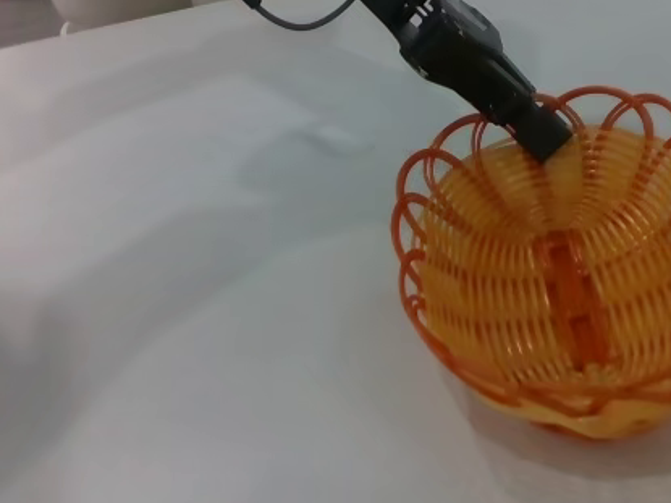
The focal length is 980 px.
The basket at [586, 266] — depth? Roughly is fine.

37 cm

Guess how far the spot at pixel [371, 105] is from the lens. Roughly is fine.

53 cm

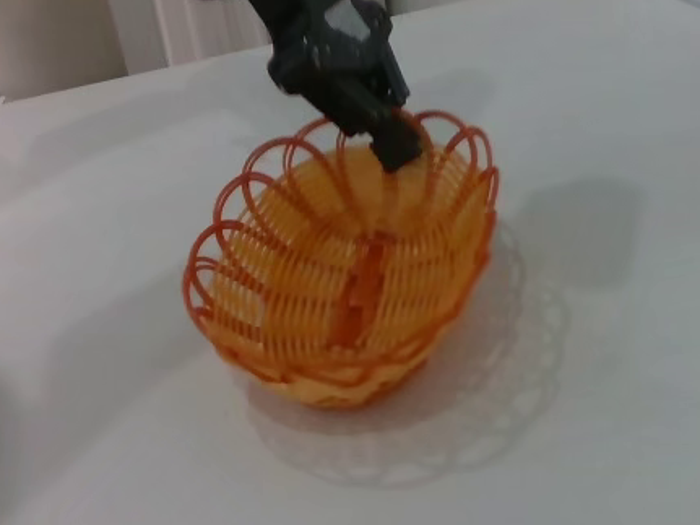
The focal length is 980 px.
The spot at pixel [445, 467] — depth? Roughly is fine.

34 cm

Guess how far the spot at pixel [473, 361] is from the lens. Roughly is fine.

39 cm

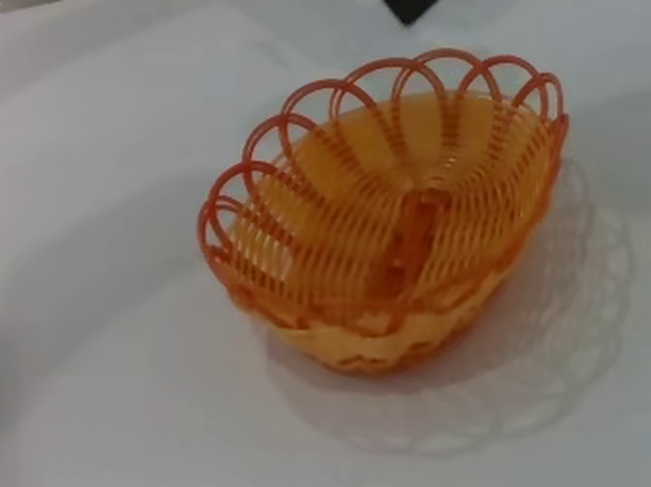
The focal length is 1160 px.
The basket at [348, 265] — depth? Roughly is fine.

41 cm

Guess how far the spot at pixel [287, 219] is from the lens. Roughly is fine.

43 cm

